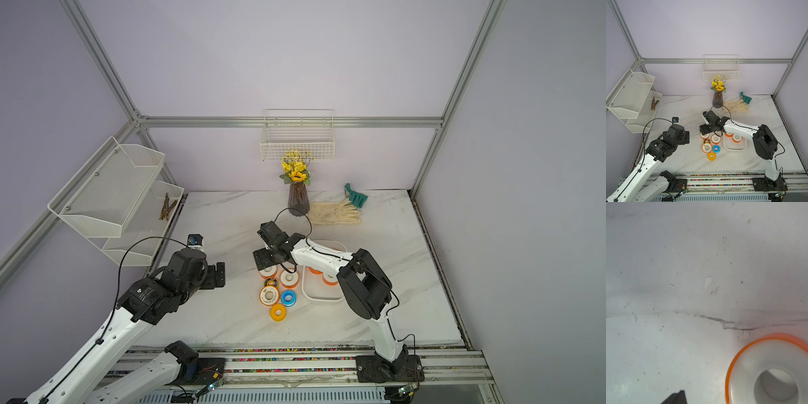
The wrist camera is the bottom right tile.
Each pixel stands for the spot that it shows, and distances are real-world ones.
Any idea how far the spot at pixel (712,386) is from the spot at pixel (640,281)?
Answer:
About 11.8cm
Okay, the spot at pixel (712,386) versus the spot at pixel (638,267): which one's closer to the camera?
Answer:
The spot at pixel (712,386)
What's the z-distance of the spot at pixel (674,386) from the camera?
Answer:
About 17.7cm
How far is the spot at pixel (622,391) located from the spot at pixel (638,267)?
Answer:
About 11.6cm
Estimate the true distance between the spot at pixel (667,304) and the spot at pixel (674,386).
Answer:
About 7.1cm
What depth would a depth sensor at the camera report for the spot at pixel (640,281)?
Answer:
About 20.0cm
Check whether the distance from the camera to the spot at pixel (636,269) is below 40cm.
Answer:
Yes
